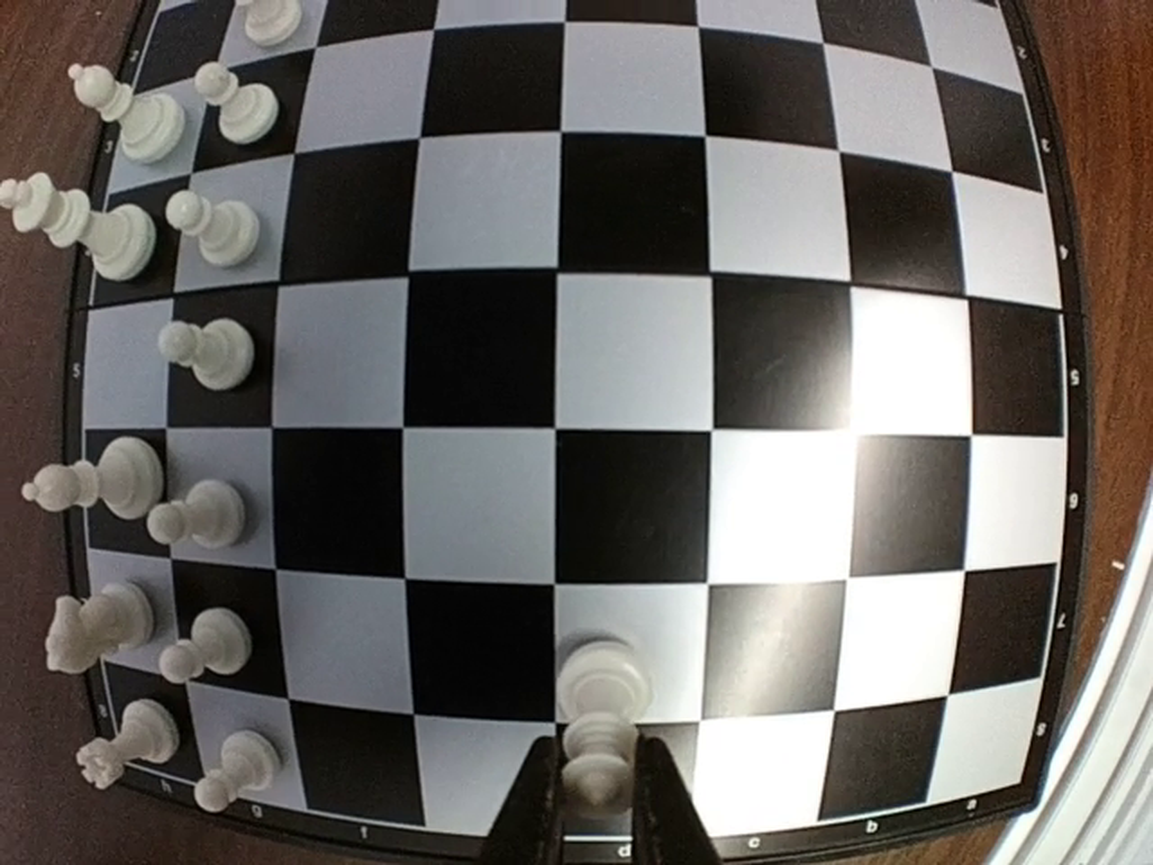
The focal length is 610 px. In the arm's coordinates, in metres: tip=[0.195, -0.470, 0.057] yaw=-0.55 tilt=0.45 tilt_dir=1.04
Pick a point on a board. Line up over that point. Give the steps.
Board: pixel (662, 316)
Spot straight below the gripper: (599, 764)
Error right in the image ≈ 0.013 m
Error up in the image ≈ 0.081 m
Image right, in the arm's axes = (cos(yaw), sin(yaw)) = (cos(-0.55), sin(-0.55)) = (0.853, -0.523)
Image up, in the arm's axes = (-sin(yaw), cos(yaw)) = (0.523, 0.853)
Move = error right × image right + error up × image up = 0.013 × (0.853, -0.523) + 0.081 × (0.523, 0.853) = (0.053, 0.062) m
Goal = tip + move = (0.195, -0.470) + (0.053, 0.062) = (0.248, -0.408) m
Distance to move = √(0.053² + 0.062²) = 0.082 m
Lined up already (within 0.02 m)? 0.082 ≥ 0.02, so no
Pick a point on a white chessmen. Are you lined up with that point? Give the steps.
White chessmen: pixel (150, 118)
Spot straight below the gripper: (599, 764)
Error right in the image ≈ -0.115 m
Error up in the image ≈ 0.137 m
Image right, in the arm's axes = (cos(yaw), sin(yaw)) = (cos(-0.55), sin(-0.55)) = (0.853, -0.523)
Image up, in the arm's axes = (-sin(yaw), cos(yaw)) = (0.523, 0.853)
Move = error right × image right + error up × image up = -0.115 × (0.853, -0.523) + 0.137 × (0.523, 0.853) = (-0.026, 0.177) m
Goal = tip + move = (0.195, -0.470) + (-0.026, 0.177) = (0.169, -0.293) m
Distance to move = √((-0.026)² + 0.177²) = 0.179 m
Lined up (within 0.02 m)? 0.179 ≥ 0.02, so no
